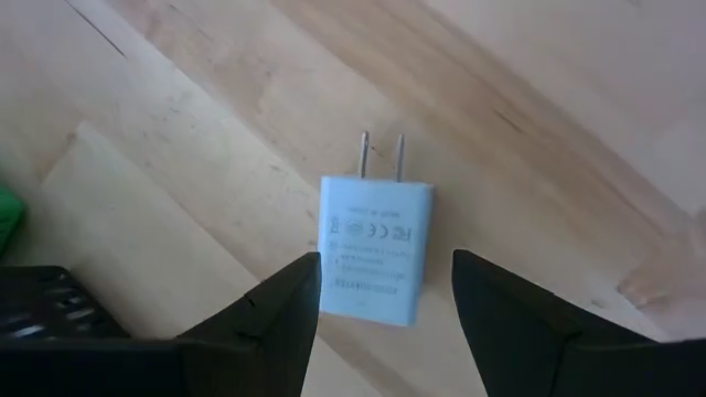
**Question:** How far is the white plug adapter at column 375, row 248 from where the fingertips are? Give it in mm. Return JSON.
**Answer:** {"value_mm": 8}

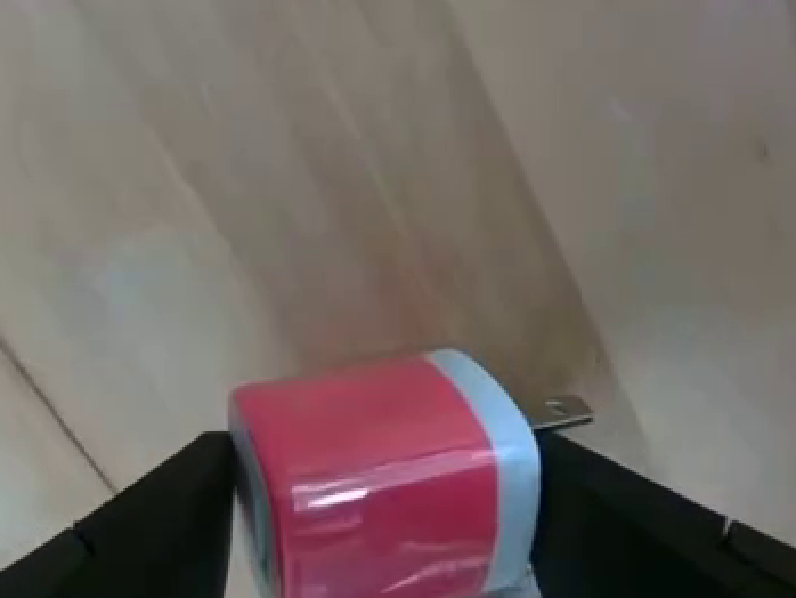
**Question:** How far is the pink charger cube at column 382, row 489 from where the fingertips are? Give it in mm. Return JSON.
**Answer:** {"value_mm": 25}

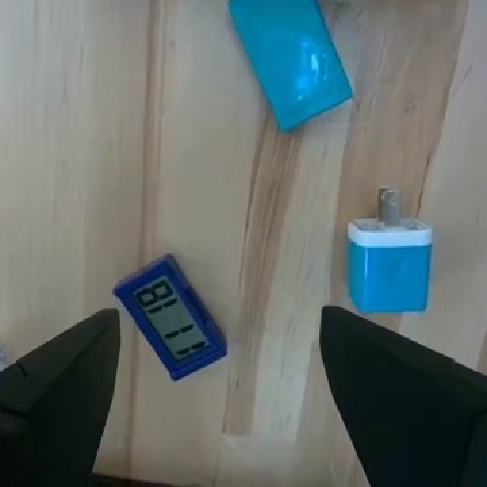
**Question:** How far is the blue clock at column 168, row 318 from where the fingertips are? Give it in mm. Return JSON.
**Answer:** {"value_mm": 127}

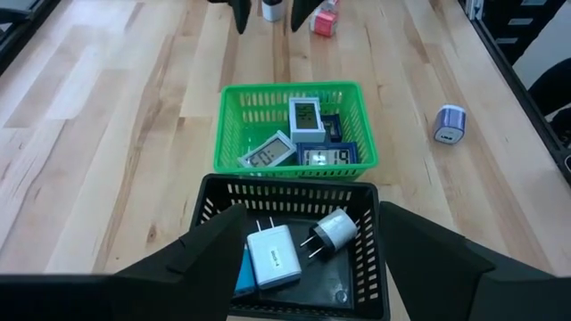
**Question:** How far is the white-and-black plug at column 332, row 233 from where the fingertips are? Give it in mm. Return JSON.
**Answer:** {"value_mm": 152}

